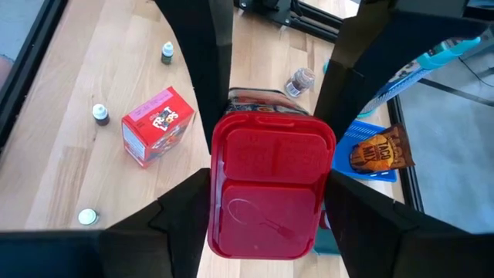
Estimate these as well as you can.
Q: If the camera rolled a half turn around its lens axis, which side of the image would the red carton seen at 155,123 be on, left or right?
A: right
Q: Would cropping away the left half of this picture keep the brown packet seen at 381,154 in view?
A: yes
